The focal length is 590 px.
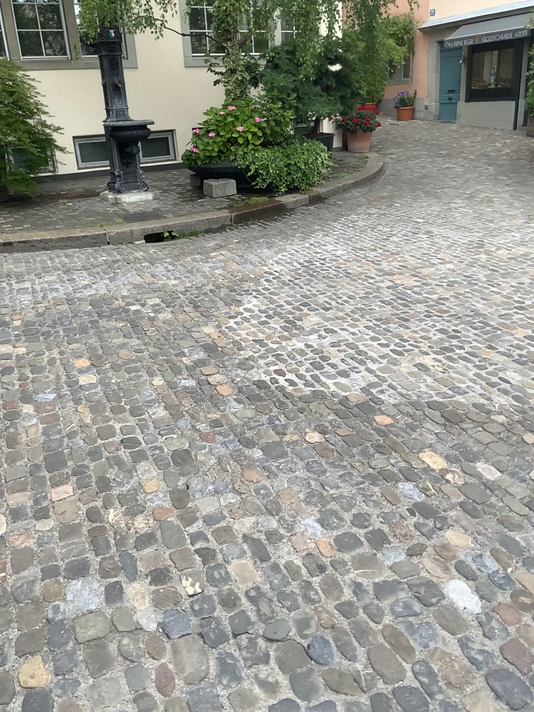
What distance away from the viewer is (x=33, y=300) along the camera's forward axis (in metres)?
4.78

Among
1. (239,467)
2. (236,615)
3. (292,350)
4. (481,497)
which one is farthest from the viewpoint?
(292,350)

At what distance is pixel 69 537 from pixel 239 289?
2.96 metres

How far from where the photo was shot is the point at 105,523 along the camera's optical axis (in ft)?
7.41

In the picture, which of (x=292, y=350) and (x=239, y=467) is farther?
(x=292, y=350)

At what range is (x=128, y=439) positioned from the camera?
281 centimetres

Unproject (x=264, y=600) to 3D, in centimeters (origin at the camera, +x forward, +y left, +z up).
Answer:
(191, 1, -81)

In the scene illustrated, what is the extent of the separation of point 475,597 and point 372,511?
19.9 inches

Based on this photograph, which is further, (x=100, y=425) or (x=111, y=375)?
(x=111, y=375)

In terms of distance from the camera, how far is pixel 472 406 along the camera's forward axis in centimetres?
303

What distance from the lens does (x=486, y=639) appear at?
1759 mm

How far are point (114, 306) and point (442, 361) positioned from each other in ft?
8.18

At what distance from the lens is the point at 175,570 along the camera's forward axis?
2.04 m

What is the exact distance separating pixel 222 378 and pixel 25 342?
1.48m

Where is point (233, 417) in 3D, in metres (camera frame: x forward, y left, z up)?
(2.98, 0.16, -0.35)

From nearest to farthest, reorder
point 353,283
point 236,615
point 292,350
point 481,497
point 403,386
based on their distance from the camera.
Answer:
point 236,615 → point 481,497 → point 403,386 → point 292,350 → point 353,283

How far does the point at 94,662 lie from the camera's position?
5.61 ft

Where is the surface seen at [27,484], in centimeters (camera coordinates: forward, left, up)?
(248, 100, -57)

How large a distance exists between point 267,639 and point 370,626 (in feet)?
1.04

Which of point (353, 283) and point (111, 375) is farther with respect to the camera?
point (353, 283)

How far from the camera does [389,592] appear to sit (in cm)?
193

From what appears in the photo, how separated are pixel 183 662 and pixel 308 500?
2.73 feet

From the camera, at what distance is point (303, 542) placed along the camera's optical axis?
84.6 inches
